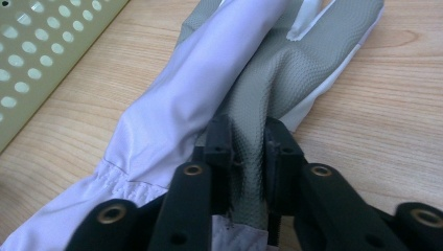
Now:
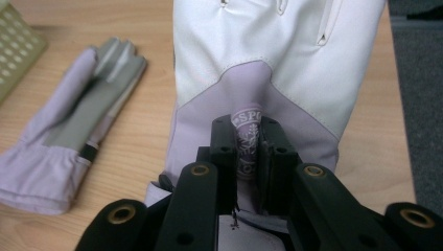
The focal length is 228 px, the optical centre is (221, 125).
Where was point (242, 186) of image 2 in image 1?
moved
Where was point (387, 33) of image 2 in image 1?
out of view
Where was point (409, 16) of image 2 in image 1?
out of view
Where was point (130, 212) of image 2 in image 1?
on the gripper
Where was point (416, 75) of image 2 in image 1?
out of view
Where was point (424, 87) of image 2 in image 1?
out of view
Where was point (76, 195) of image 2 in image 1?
out of view
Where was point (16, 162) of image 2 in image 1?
hidden
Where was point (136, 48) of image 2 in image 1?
out of view
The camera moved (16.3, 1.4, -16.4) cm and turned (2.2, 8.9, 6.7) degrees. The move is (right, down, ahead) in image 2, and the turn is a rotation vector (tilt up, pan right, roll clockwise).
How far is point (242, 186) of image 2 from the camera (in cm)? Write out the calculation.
In image 1: it moved, so can't triangulate
Depth by eye ≈ 9.6 cm
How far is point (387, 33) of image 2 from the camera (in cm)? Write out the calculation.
In image 1: out of view, so can't triangulate
Depth by eye ≈ 26.8 cm
